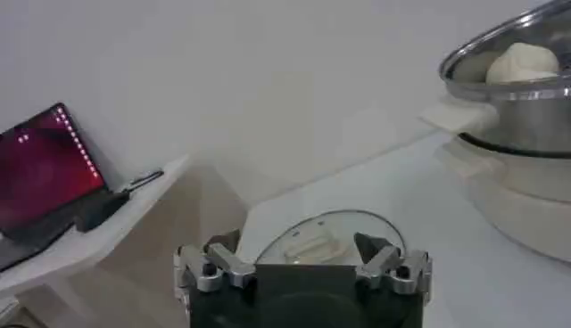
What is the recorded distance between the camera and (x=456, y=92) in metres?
0.312

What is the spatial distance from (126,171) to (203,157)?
0.237m

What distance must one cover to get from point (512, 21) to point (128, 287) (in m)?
1.214

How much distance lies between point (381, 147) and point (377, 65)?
19.4 centimetres

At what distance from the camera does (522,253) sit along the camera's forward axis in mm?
351

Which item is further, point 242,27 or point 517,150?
point 242,27

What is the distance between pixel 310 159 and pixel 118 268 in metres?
0.755

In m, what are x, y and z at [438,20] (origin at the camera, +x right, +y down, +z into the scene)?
(0.318, -0.295, 0.599)

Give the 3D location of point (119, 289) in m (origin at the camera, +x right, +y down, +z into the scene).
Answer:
(-0.569, 0.434, 1.016)

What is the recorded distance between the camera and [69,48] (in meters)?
0.711

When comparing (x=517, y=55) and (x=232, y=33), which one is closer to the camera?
(x=517, y=55)

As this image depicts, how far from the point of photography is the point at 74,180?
796mm

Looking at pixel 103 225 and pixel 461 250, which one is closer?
pixel 461 250

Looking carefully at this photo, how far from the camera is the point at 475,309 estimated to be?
1.062 ft

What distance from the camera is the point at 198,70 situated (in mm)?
697

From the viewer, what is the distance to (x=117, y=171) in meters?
0.830

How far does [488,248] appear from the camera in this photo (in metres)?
0.378

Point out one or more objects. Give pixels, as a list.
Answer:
- glass cover (321, 241)
